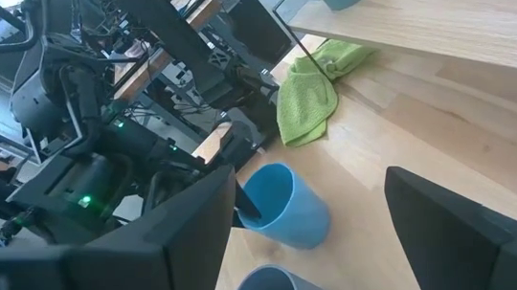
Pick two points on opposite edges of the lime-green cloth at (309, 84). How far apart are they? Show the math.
True size ≈ 9.8 cm
Edges: (289, 72), (337, 101)
Size in pixels = sqrt((337 - 289)^2 + (101 - 72)^2) = 56 px
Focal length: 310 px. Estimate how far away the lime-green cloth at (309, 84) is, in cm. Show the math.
Depth = focal length * true size / size in pixels = 310 * 9.8 / 56 = 54.2 cm
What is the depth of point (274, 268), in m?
0.314
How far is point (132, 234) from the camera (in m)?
0.060
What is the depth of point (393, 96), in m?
0.476
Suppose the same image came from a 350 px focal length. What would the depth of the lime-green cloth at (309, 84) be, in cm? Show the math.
Depth = focal length * true size / size in pixels = 350 * 9.8 / 56 = 61.3 cm
